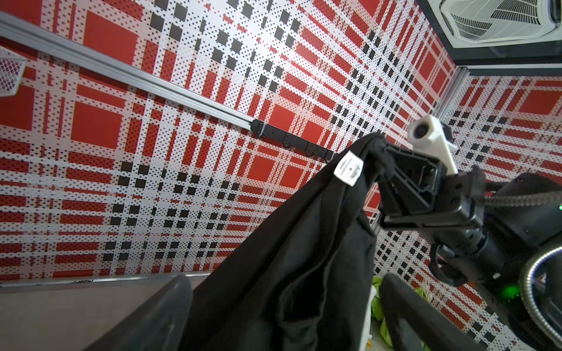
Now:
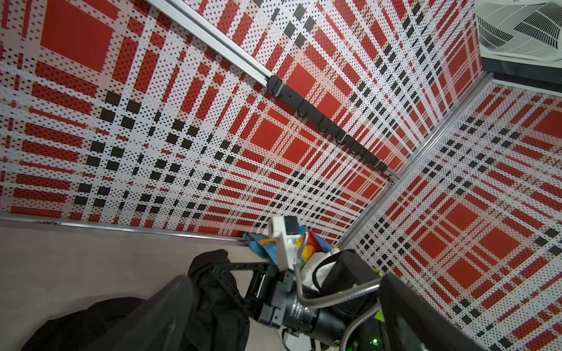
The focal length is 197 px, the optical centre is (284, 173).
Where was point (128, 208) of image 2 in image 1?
[148, 258]
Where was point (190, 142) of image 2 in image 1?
[194, 189]
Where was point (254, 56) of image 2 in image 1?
[236, 108]
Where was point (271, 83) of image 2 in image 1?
[254, 126]
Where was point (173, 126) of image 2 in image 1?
[178, 178]
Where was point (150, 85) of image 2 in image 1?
[154, 149]
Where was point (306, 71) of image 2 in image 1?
[284, 108]
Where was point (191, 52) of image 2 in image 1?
[184, 117]
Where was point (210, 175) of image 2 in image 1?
[216, 214]
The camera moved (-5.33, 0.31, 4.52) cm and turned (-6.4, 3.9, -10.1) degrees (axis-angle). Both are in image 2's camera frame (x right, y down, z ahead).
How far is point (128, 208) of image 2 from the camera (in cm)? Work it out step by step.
Match in image 1: (148, 258)
Lens distortion: small
Corrected for the turn = (148, 258) rotated by (6.4, -3.9, 10.1) degrees = (121, 211)
Disparity in x = 121 - 128 = -7 px, too small to triangulate
Depth by eye ≈ 48.8 cm
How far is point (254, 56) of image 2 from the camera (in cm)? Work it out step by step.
Match in image 1: (236, 108)
Lens distortion: small, but non-square pixels can throw off triangulation
Depth by eye ≈ 40.5 cm
